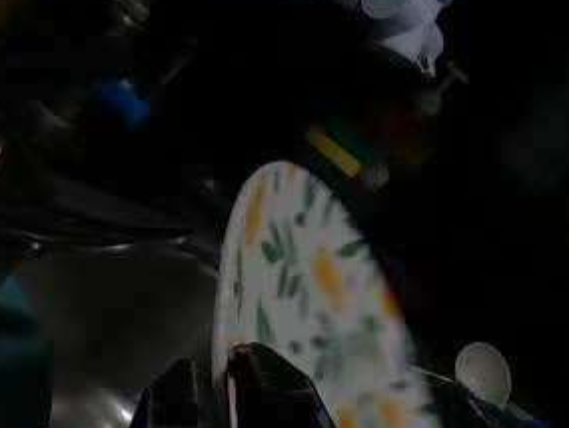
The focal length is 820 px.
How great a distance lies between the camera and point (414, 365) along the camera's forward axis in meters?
0.251

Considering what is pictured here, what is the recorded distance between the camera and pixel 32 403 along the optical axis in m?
0.257

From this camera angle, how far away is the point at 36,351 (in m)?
0.282

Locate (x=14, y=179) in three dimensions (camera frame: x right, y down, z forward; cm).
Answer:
(-8.9, -1.2, 26.0)

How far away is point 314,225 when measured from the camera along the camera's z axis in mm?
207

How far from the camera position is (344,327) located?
0.220m

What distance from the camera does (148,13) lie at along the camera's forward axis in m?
0.563

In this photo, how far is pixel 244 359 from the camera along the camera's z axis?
10.1 cm

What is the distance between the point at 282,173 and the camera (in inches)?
7.40

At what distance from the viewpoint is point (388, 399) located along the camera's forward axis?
235 mm

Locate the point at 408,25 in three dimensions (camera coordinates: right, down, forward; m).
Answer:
(0.054, -0.084, 0.385)
